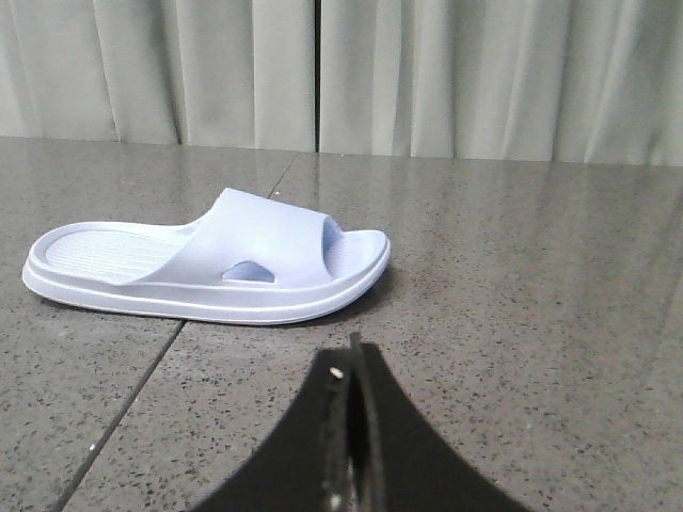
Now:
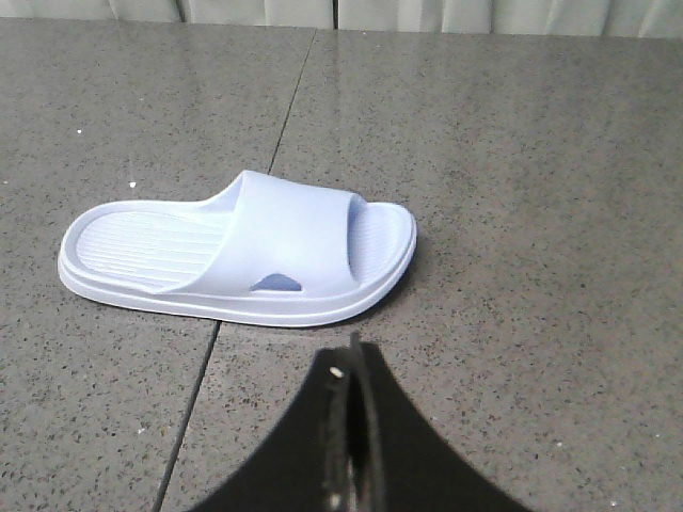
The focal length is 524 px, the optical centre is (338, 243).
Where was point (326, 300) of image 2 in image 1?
[298, 292]
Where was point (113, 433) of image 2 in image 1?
[48, 403]
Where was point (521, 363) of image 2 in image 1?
[503, 355]
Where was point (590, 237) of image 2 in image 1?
[561, 272]
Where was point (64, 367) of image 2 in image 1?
[6, 352]
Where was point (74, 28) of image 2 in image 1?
[78, 144]
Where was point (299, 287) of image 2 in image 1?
[271, 277]
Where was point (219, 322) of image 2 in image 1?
[184, 321]
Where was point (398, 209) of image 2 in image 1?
[372, 232]
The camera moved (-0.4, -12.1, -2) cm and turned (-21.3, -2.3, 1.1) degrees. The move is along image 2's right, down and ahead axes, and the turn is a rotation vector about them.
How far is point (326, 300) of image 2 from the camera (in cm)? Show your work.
Match in image 1: (298, 292)
Lens distortion: small
With the camera's turn undone = (298, 292) rotated by (21.3, 2.3, -1.1) degrees = (317, 94)
Disparity in y = 94 - 300 = -206 px
Pixels from centre = 94 - 243 = -149 px
Depth = (focal length × move down - pixels from centre × move ahead) / disparity = (524 × (-12.1) - (-149) × (-2)) / (-206) = (-6340.4 - 298) / (-206) = -6638.4 / (-206) = 32.2 cm
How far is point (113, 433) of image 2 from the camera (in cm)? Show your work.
Match in image 1: (48, 403)
Lens distortion: small
With the camera's turn undone = (48, 403) rotated by (21.3, 2.3, -1.1) degrees = (88, 207)
Disparity in y = 207 - 433 = -226 px
Pixels from centre = 207 - 243 = -36 px
Depth = (focal length × move down - pixels from centre × move ahead) / disparity = (524 × (-12.1) - (-36) × (-2)) / (-226) = (-6340.4 - 72) / (-226) = -6412.4 / (-226) = 28.4 cm
